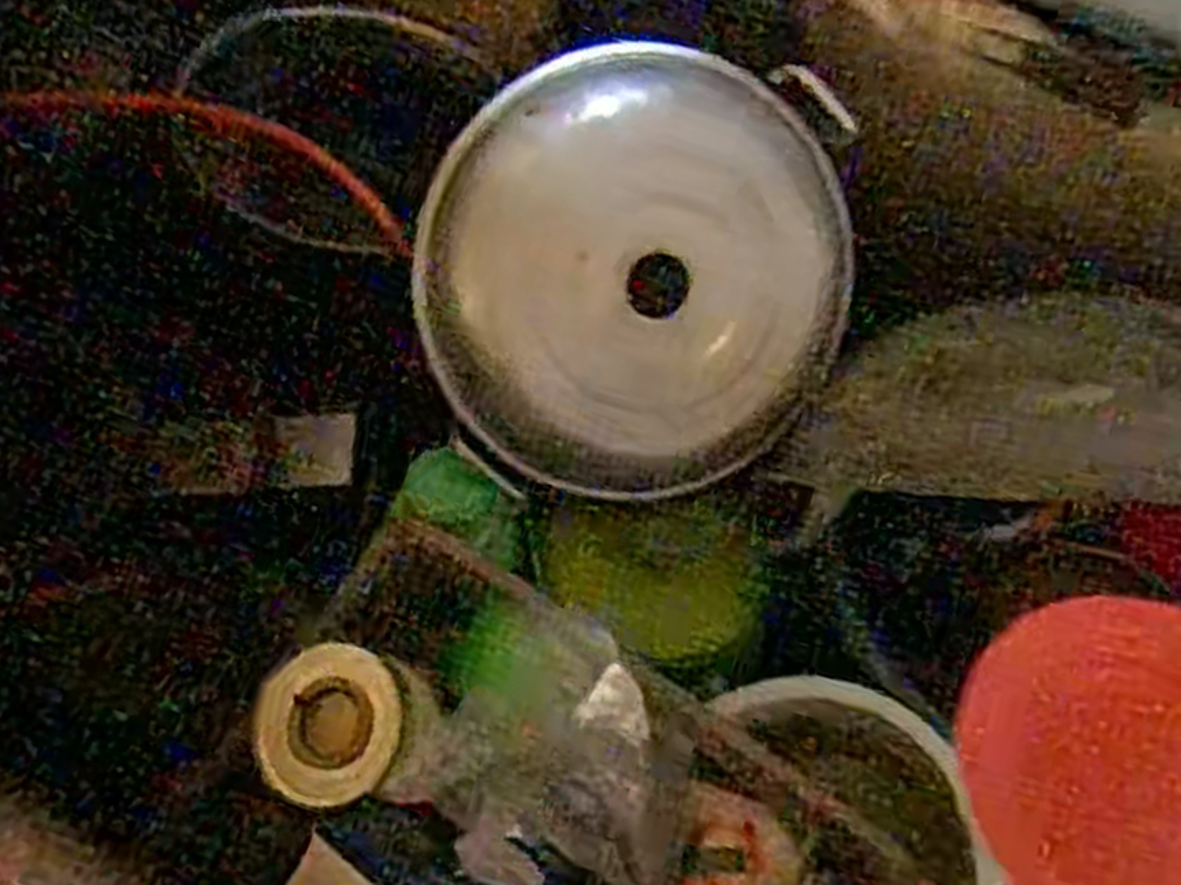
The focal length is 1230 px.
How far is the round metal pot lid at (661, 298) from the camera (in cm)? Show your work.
Opposite edges: (631, 39), (631, 501)
Actual size ≈ 38.6 cm
Apparent size = 501 - 39 = 462 px
Depth = focal length · actual size / apparent size = 1230 · 38.6 / 462 = 102.8 cm
